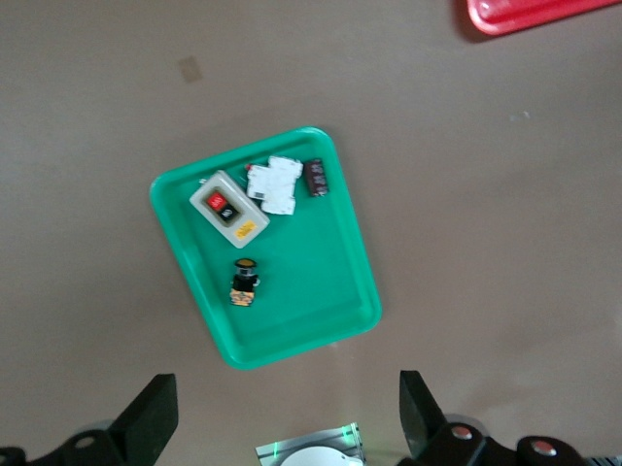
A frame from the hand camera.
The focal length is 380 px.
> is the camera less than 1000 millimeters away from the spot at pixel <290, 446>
yes
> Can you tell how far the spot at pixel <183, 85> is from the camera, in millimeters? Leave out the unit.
499
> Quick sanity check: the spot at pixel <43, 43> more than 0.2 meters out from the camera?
yes
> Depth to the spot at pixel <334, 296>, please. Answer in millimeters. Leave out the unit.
604
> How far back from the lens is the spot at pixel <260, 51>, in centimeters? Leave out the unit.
49.6
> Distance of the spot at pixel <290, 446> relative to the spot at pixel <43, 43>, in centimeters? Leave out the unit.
72.6
